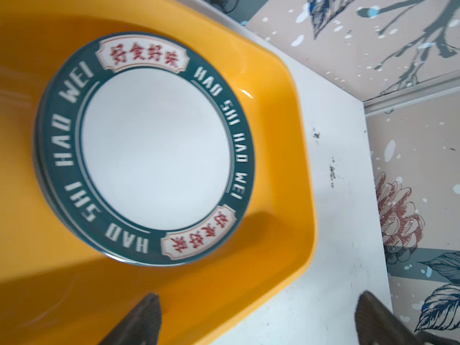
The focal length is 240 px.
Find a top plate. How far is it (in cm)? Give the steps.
Position in the image: (145, 148)
Opposite edges: (144, 33), (144, 264)
Size in pixels = 264 − 33 = 231 px
Actual size ≈ 17.0 cm
Depth = focal length × actual size ÷ size in pixels = 240 × 17.0 ÷ 231 = 17.7 cm
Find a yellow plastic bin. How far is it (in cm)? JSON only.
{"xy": [20, 298], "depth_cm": 15.8}
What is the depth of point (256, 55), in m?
0.284
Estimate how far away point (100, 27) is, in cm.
19.5
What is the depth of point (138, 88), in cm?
19.7
